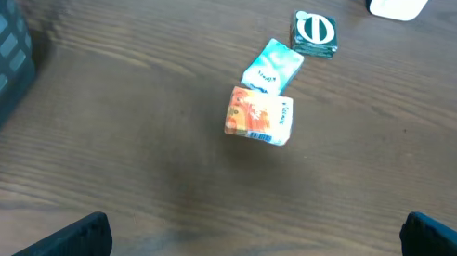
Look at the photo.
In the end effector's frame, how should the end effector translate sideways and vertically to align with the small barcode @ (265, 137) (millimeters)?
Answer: 13 mm to the right, then 94 mm down
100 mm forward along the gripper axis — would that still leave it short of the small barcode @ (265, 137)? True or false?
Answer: True
